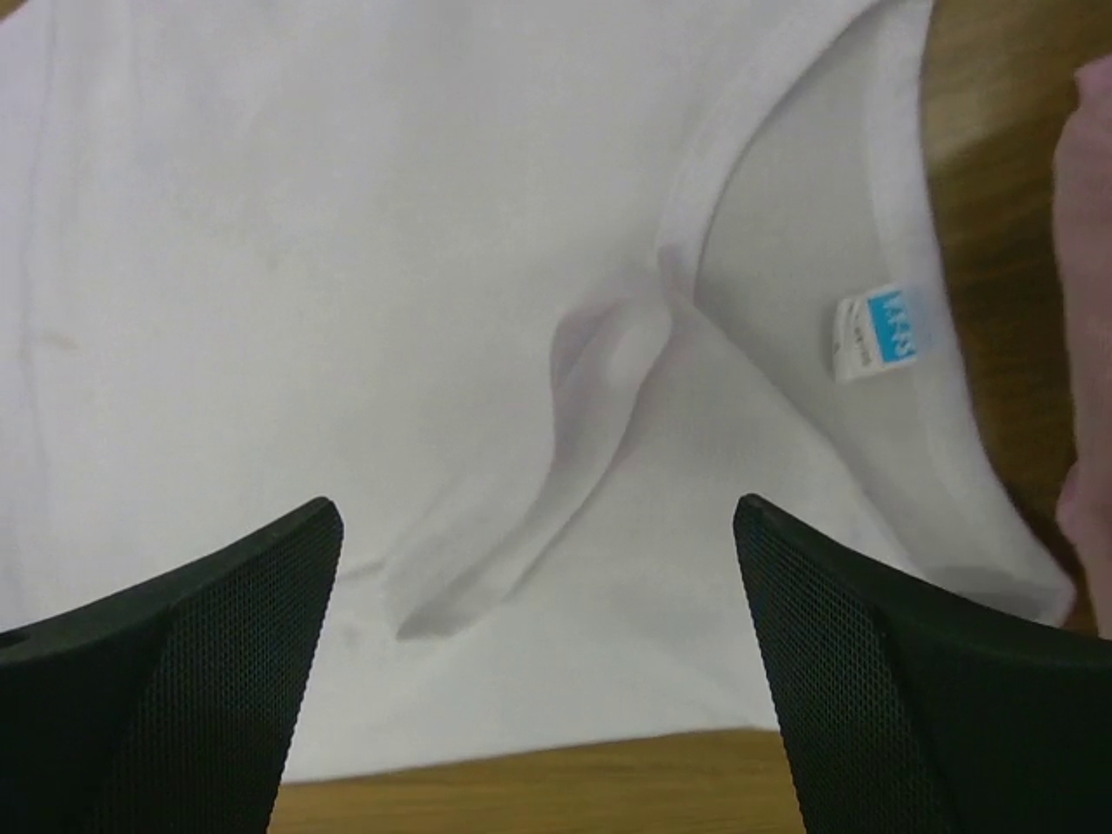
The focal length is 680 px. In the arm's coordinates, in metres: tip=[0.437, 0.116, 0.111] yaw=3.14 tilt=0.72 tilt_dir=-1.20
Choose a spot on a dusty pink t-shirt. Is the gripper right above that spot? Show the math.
Dusty pink t-shirt: pixel (1083, 190)
Going straight down, the gripper lands at: (626, 421)
Gap right in the image ≈ 0.127 m
Gap up in the image ≈ 0.072 m
Image right, in the arm's axes = (cos(yaw), sin(yaw)) = (cos(3.14), sin(3.14)) = (-1.000, 0.002)
Image up, in the arm's axes = (-sin(yaw), cos(yaw)) = (-0.002, -1.000)
Move = gap right · image right + gap up · image up = 0.127 · (-1.000, 0.002) + 0.072 · (-0.002, -1.000) = (-0.127, -0.072) m
Goal = tip + move = (0.437, 0.116) + (-0.127, -0.072) = (0.310, 0.044) m
Length of the move = √((-0.127)² + (-0.072)²) = 0.146 m
Lined up (within 0.02 m)? 0.146 ≥ 0.02, so no
